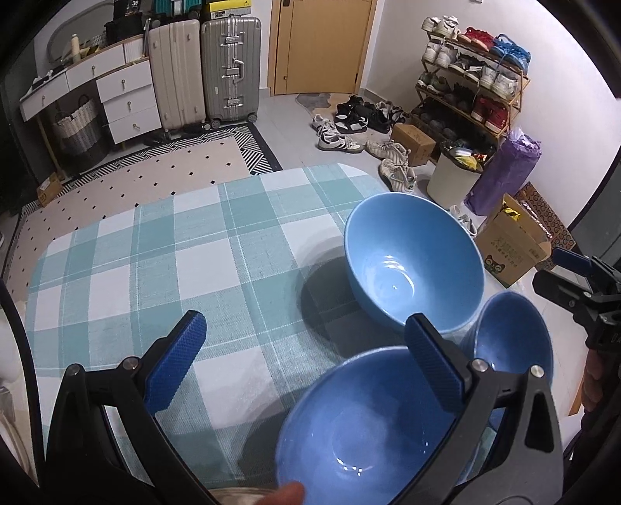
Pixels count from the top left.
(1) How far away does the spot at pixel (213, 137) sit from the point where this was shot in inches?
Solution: 61.9 in
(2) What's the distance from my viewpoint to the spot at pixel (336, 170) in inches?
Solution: 18.9 in
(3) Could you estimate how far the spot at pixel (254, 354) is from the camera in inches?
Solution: 10.0 in
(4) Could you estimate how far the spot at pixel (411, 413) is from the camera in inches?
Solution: 7.6 in
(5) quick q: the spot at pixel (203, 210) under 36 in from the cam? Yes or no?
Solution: yes
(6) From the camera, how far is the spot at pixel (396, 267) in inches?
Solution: 13.1 in
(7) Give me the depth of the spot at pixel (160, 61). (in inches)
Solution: 38.3 in
